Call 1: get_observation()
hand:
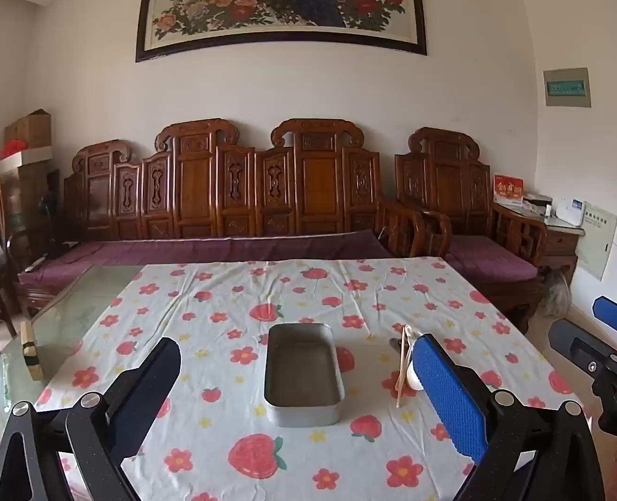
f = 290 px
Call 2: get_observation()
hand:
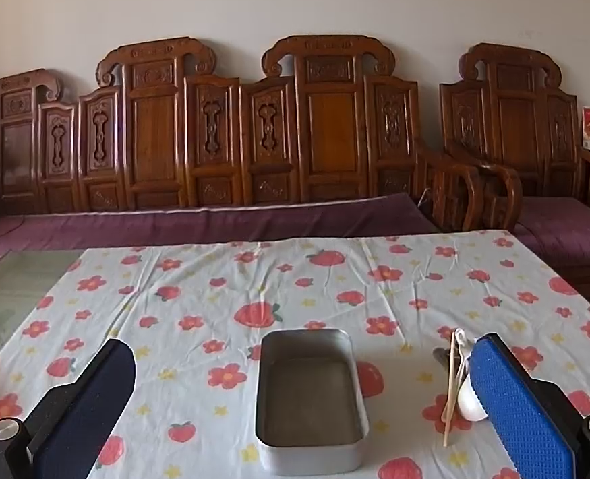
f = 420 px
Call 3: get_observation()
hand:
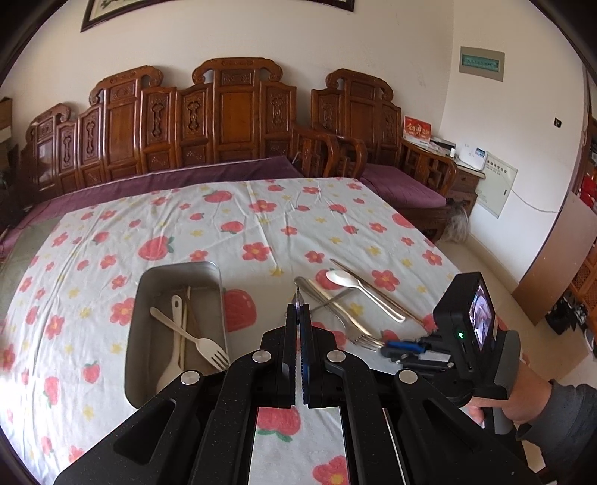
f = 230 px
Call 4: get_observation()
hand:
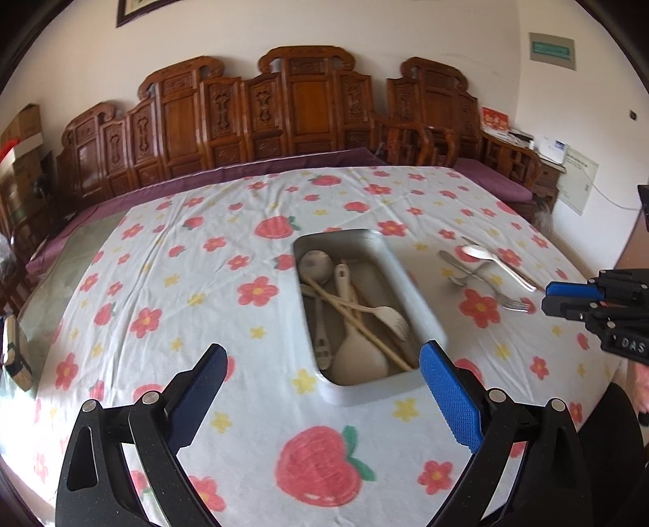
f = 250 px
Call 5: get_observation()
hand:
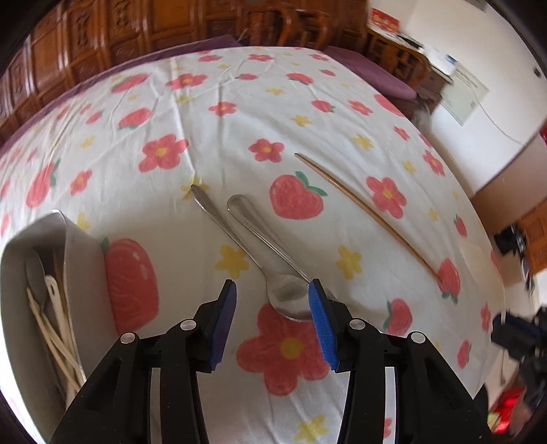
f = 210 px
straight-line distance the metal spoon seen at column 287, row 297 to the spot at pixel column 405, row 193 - 19 centimetres
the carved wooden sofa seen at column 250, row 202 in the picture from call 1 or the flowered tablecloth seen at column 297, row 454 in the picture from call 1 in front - the flowered tablecloth
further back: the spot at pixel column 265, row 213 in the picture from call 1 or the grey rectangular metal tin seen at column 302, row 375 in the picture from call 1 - the spot at pixel column 265, row 213 in the picture from call 1
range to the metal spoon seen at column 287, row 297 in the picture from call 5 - 14 centimetres
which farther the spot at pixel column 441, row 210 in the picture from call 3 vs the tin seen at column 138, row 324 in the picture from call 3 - the spot at pixel column 441, row 210 in the picture from call 3
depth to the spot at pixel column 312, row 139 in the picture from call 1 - 151 centimetres
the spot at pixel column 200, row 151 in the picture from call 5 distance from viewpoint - 19 centimetres
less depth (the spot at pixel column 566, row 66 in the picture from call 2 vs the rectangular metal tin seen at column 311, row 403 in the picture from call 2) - the rectangular metal tin seen at column 311, row 403 in the picture from call 2
